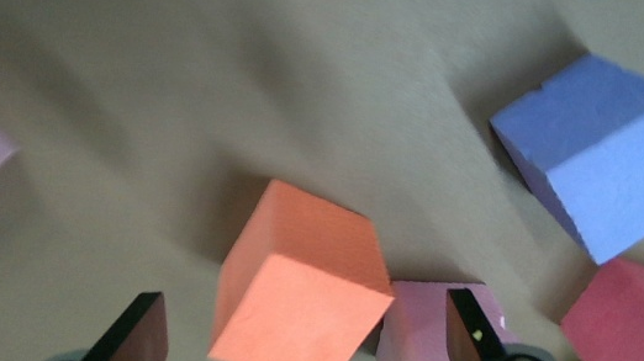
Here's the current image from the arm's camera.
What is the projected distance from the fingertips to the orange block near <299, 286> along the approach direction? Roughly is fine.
Measured along the approach axis, the fingertips are short of the orange block near <299, 286> by 3 cm.
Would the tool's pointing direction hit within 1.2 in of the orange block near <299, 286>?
Yes.
